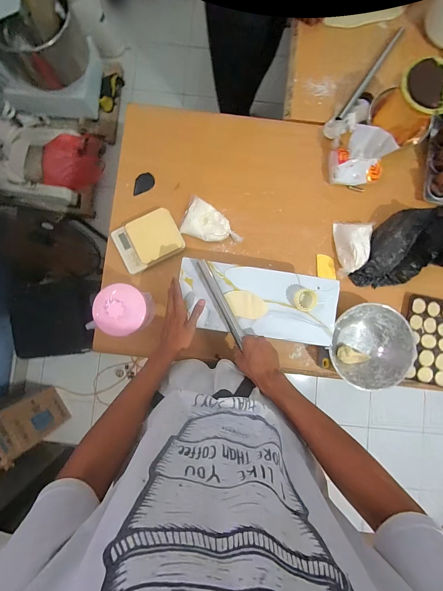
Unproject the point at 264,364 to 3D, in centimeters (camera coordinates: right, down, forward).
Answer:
(8.9, 14.3, 55.5)

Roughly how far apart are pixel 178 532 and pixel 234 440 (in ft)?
0.52

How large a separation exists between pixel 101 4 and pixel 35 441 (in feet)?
7.14

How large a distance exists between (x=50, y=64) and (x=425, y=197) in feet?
5.37

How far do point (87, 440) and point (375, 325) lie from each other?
2.399 feet

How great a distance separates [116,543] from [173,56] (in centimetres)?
221.7

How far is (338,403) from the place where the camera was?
5.031 feet

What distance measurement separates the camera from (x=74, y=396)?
60.38 inches

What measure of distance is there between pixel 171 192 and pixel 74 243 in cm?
66.9

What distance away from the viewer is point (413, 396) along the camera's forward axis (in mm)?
1460

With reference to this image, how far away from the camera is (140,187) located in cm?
79.2

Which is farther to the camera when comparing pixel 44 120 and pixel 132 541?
pixel 44 120

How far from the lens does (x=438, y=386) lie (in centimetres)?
76.6

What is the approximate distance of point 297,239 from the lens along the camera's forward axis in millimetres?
786

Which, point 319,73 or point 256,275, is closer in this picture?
point 256,275

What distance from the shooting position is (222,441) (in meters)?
0.37

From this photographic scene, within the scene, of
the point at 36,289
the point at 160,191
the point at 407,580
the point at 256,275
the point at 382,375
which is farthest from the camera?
the point at 36,289

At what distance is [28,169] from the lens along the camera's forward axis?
1487mm

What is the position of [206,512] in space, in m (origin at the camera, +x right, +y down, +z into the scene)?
(-0.014, 0.205, 0.253)

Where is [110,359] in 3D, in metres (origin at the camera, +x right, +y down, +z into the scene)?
(-0.614, 0.355, 1.491)

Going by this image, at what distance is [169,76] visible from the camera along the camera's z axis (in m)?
1.73

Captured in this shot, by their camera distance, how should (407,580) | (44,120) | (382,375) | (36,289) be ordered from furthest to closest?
(44,120) → (36,289) → (382,375) → (407,580)

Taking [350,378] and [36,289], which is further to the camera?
[36,289]
